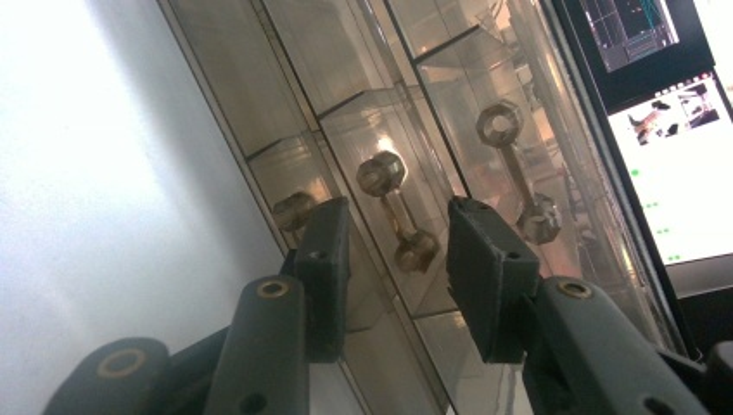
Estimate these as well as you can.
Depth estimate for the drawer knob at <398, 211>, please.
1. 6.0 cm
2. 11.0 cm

2

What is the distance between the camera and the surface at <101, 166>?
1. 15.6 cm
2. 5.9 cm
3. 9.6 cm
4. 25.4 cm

3

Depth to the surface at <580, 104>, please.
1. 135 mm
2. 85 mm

2

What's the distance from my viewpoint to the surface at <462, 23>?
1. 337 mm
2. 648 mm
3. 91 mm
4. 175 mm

3

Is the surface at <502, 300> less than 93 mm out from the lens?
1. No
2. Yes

2

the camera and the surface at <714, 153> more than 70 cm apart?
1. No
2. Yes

2

